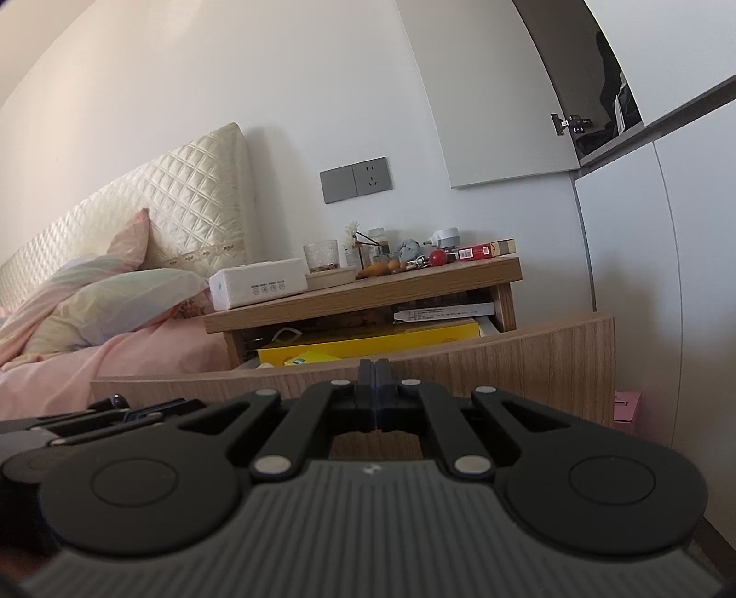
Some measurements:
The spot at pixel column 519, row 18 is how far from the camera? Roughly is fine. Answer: 69 centimetres
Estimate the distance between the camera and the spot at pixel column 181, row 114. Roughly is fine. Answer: 89 centimetres
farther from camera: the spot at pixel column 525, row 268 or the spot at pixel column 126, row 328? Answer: The spot at pixel column 525, row 268
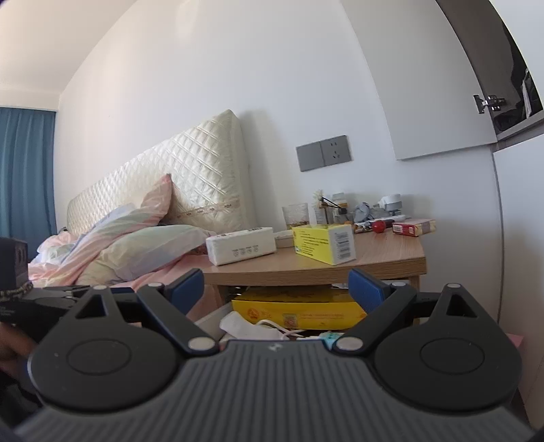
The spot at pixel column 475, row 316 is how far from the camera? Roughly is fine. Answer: 6 centimetres
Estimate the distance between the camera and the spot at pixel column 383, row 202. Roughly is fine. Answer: 67 centimetres
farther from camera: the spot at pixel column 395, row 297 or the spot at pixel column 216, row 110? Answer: The spot at pixel column 216, row 110
